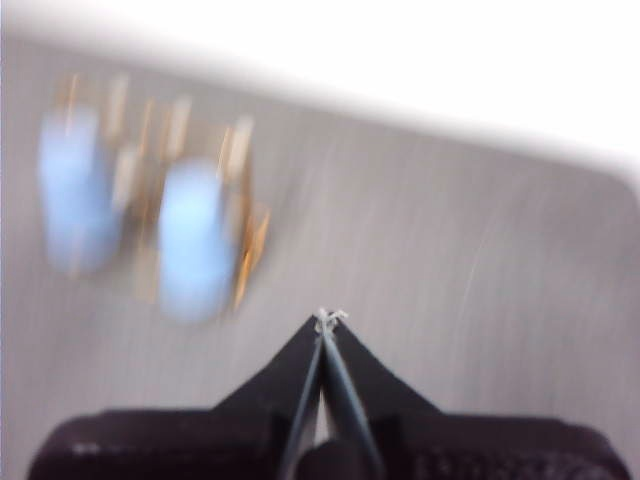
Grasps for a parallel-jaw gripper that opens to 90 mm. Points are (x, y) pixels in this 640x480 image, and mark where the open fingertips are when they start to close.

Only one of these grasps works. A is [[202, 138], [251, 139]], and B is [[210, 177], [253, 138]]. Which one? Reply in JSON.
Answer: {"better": "B", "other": "slips"}

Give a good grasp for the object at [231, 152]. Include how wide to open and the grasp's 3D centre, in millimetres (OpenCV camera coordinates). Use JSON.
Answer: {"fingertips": [[212, 152], [268, 168]], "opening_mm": 69, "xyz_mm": [-101, -90, 519]}

